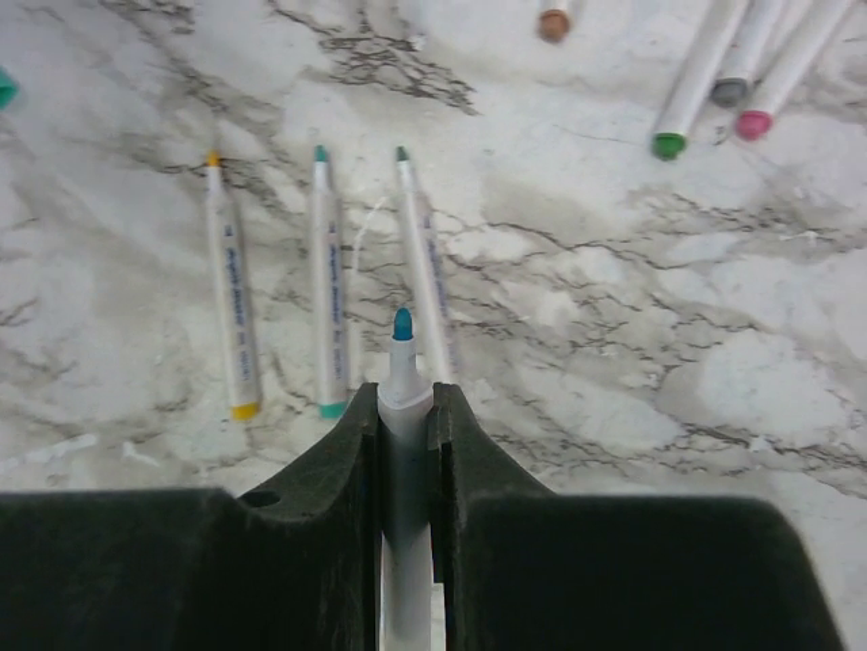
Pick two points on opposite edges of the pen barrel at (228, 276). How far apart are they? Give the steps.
Physical size ≈ 10.4 cm
Opposite edges: (215, 168), (246, 417)
Apparent size = √((246 - 215)² + (417 - 168)²) = 251 px
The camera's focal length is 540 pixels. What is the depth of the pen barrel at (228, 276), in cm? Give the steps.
Distance from the camera = focal length · physical size / apparent size = 540 · 10.4 / 251 = 22.4 cm
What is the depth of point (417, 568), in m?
0.125
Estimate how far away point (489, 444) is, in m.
0.099
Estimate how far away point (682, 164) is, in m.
0.221
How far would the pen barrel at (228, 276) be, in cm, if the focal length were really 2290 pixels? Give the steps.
Distance from the camera = focal length · physical size / apparent size = 2290 · 10.4 / 251 = 94.9 cm
